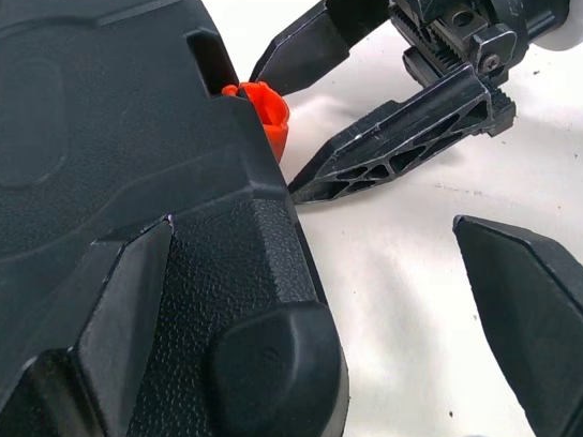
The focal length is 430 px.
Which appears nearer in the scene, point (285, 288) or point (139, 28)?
point (285, 288)

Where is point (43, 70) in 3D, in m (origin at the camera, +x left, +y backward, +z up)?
(0.084, -0.137, 0.050)

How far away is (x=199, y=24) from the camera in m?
0.14

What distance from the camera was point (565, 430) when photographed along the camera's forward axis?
69 millimetres

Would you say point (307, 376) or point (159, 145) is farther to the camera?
point (159, 145)

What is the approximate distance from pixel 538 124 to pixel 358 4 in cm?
10.3

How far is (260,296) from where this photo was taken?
9.1 cm

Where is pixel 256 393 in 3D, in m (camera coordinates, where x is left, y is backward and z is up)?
(0.007, -0.079, -0.033)

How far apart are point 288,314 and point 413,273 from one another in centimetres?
9.0

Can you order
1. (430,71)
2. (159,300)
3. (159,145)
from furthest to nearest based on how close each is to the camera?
(430,71) > (159,145) > (159,300)

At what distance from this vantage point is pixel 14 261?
0.10m

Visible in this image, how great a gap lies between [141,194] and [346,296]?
87mm

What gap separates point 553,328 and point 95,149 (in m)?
0.12

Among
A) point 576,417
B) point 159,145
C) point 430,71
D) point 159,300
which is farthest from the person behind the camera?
point 430,71

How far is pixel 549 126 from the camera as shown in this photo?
0.20 m

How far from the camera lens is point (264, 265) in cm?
9.5

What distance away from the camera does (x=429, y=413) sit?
0.14 metres

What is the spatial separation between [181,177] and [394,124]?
6.9cm

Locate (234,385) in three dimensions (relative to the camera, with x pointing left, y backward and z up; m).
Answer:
(0.011, -0.080, -0.032)

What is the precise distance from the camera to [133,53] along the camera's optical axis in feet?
0.45

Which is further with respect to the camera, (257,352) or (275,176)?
(275,176)

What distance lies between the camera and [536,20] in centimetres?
13.7
